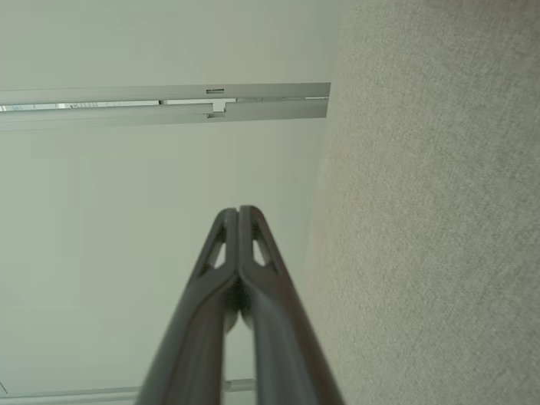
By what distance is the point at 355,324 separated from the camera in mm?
355

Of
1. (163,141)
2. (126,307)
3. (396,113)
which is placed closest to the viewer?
(396,113)

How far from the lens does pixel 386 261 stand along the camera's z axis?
0.941ft

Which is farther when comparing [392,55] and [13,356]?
[13,356]

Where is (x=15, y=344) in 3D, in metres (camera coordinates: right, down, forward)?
(-0.726, 0.412, 1.025)

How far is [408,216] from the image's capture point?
0.256 metres

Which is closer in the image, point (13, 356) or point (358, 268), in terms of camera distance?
point (358, 268)

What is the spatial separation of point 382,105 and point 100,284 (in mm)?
891

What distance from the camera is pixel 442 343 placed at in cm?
23.0

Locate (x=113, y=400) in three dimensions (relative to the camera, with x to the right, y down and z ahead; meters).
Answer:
(-0.529, 0.676, 1.259)

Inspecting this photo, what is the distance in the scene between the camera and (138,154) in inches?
29.93

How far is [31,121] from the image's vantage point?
66.5cm

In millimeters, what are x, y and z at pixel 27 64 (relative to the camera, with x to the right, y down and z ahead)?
(-430, -248, 624)

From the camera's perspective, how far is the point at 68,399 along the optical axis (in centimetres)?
122.8

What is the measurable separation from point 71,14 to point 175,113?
24.4 centimetres

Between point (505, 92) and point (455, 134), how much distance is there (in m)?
0.037

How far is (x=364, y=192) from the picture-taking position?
1.054ft

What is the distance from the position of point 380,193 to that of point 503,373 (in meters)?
0.137

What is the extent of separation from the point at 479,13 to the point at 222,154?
0.649 meters

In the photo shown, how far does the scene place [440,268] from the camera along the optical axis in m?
0.226

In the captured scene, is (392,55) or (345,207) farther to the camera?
(345,207)

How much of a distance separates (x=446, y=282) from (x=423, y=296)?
2.6cm

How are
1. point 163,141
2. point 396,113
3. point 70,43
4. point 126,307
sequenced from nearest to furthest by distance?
point 396,113 → point 70,43 → point 163,141 → point 126,307
